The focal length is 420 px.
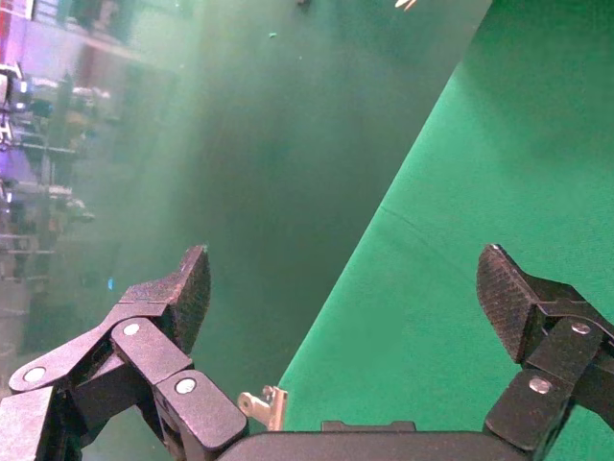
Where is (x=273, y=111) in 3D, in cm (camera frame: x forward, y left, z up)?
(136.4, 10.6, 38.5)

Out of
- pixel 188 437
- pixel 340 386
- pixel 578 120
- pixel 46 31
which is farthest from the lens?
pixel 46 31

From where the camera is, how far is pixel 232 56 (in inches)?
59.95

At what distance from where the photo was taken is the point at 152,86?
1953 mm

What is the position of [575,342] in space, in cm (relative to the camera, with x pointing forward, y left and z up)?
(9.6, -6.3, -2.6)

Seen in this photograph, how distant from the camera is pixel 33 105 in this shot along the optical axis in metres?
3.038

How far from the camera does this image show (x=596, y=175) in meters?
0.241

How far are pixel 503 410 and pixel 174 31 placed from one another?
2051 mm

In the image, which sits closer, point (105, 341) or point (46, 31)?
point (105, 341)

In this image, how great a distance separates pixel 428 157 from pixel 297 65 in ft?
3.514

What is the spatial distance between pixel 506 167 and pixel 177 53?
1.816 meters

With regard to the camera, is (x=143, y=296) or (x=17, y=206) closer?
(x=143, y=296)

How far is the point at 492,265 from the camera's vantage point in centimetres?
14.2

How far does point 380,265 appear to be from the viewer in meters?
0.352

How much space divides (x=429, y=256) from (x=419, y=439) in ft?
0.856

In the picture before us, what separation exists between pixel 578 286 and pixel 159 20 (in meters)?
2.111

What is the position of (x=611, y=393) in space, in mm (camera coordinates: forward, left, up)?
(96, -73, -39)

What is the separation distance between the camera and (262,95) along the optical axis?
1.409 m

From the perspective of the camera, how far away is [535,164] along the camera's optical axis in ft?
0.871

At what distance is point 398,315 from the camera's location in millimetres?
338

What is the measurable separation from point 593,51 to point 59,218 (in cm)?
296.1

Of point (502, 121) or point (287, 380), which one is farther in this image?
point (287, 380)

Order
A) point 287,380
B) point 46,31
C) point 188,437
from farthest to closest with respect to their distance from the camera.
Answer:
point 46,31
point 287,380
point 188,437
